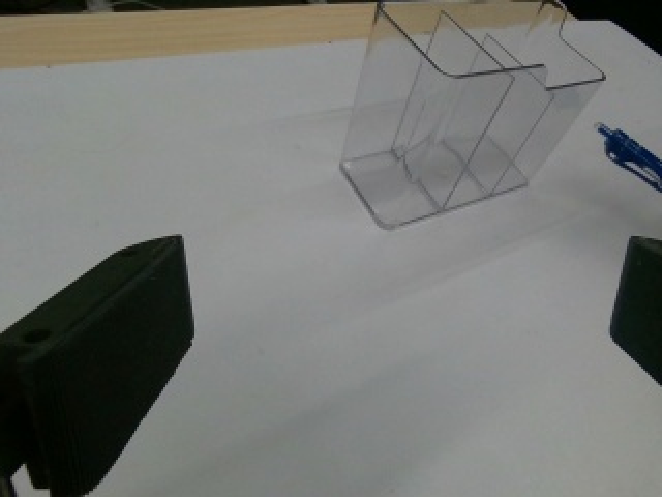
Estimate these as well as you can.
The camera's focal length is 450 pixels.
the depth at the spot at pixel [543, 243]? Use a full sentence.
The depth of the spot at pixel [543, 243] is 27.5 centimeters.

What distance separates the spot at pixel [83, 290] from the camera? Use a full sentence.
From the viewpoint of this photo, the spot at pixel [83, 290] is 7.4 centimeters away.

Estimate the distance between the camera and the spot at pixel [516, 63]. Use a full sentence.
The spot at pixel [516, 63] has a depth from the camera of 24.4 centimeters.

